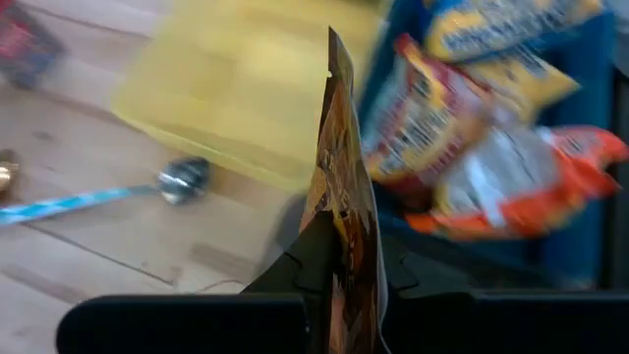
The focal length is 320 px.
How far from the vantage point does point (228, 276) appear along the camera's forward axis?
0.278 m

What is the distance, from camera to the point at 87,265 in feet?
0.930

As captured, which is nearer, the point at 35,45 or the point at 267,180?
the point at 267,180

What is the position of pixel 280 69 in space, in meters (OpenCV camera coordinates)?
(-0.035, -0.114, 0.344)

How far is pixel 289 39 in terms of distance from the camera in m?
0.356

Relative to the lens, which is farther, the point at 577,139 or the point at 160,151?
the point at 160,151

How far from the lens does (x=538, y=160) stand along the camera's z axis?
178 mm

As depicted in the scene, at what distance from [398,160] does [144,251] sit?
0.234 metres

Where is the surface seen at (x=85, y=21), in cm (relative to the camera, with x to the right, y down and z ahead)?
(-26.7, -18.2, 37.3)

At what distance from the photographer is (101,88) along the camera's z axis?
0.343 metres

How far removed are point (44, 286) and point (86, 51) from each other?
0.827 feet

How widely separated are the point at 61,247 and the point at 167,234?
0.098 meters

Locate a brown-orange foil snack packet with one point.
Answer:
(346, 206)

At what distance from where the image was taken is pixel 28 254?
28.8cm

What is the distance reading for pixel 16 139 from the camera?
1.071 ft

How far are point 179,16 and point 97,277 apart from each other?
0.293m

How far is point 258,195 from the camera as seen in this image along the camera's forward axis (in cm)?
30.0

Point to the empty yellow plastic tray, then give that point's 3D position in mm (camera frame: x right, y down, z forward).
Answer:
(236, 88), at (-81, -91, 338)

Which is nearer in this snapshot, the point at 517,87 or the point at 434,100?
the point at 434,100
